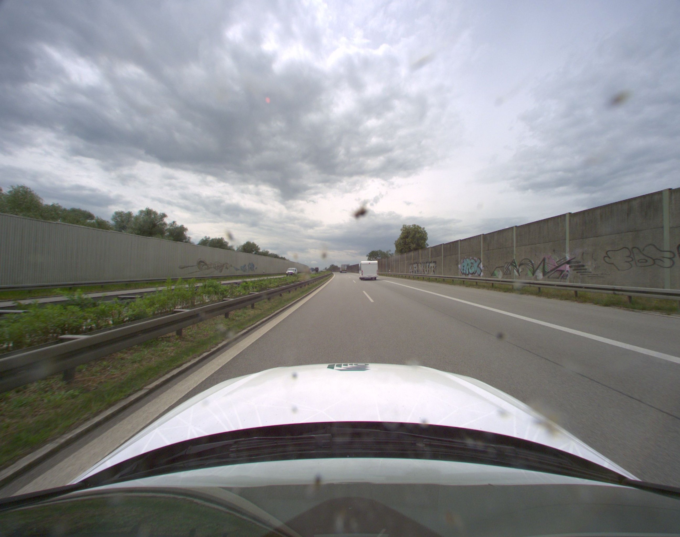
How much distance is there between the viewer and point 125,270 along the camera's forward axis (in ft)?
71.8

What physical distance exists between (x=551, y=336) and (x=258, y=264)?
53.7m

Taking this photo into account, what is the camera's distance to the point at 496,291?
14.9 metres

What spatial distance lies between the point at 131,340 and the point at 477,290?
55.0 feet

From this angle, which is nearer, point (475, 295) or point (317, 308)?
point (317, 308)

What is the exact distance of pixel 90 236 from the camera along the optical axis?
18.9 metres

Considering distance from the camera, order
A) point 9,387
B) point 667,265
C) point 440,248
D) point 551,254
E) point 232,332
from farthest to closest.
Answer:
point 440,248
point 551,254
point 667,265
point 232,332
point 9,387

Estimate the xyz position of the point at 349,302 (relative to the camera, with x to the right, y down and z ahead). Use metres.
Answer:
(0.23, 1.63, 11.85)

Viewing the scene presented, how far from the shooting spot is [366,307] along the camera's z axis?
9.99 m

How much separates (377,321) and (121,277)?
24402 millimetres

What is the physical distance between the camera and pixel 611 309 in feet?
27.6

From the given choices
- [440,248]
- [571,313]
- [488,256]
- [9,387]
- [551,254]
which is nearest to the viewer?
[9,387]

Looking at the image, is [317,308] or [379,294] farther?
[379,294]

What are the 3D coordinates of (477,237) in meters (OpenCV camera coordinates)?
(11.66, -2.56, 22.29)

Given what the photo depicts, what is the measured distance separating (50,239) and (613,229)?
31.4 m

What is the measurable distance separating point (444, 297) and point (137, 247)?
26.2 m

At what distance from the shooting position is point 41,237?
627 inches

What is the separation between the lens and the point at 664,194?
956 cm

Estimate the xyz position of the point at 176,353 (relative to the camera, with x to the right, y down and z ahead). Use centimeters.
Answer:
(-285, 145, 432)

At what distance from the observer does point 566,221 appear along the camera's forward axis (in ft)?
45.0

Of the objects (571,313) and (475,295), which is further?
(475,295)

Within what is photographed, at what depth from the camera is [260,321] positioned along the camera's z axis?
7354 mm

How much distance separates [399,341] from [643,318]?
23.4 feet
